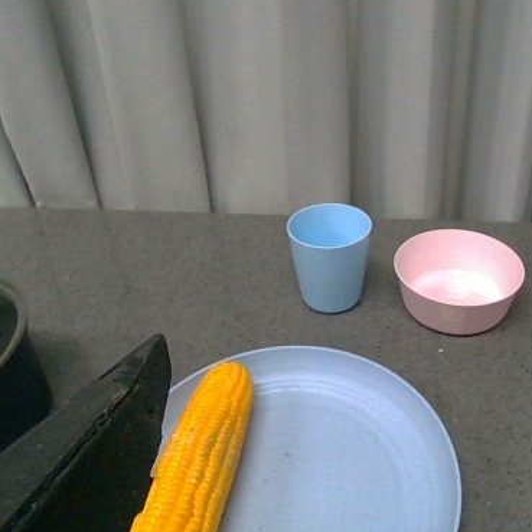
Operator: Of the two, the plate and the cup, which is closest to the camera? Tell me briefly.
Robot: Looks like the plate.
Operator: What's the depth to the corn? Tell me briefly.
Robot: 34.5cm.
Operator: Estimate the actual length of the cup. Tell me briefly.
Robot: I'd put the cup at 10.5cm.
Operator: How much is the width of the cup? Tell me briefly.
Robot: Close to 6.6cm.
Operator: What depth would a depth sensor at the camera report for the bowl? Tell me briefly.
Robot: It's roughly 57.6cm from the lens.
